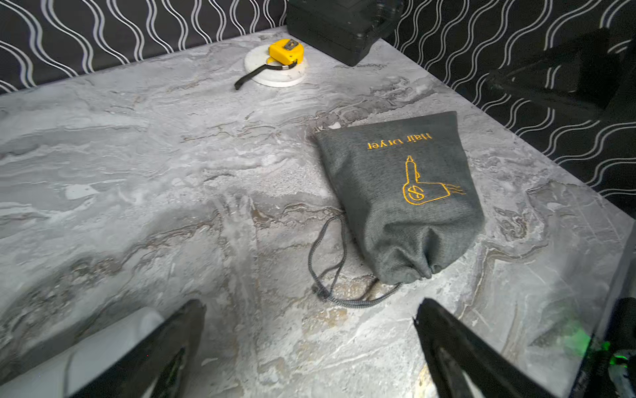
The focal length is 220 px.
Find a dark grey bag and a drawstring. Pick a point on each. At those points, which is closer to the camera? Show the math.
Dark grey bag: pixel (396, 166), depth ≈ 27.6 cm
Drawstring: pixel (325, 295), depth ≈ 24.4 cm
Depths: 24.4 < 27.6
Closer to the camera: drawstring
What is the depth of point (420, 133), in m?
0.314
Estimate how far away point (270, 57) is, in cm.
44.4
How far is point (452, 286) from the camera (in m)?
0.266
